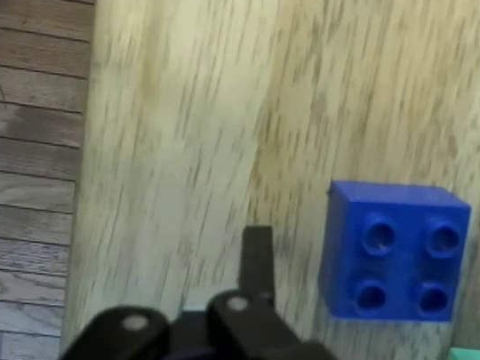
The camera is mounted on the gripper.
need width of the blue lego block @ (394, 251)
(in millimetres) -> 35
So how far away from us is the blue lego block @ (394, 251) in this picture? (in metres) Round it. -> 0.16
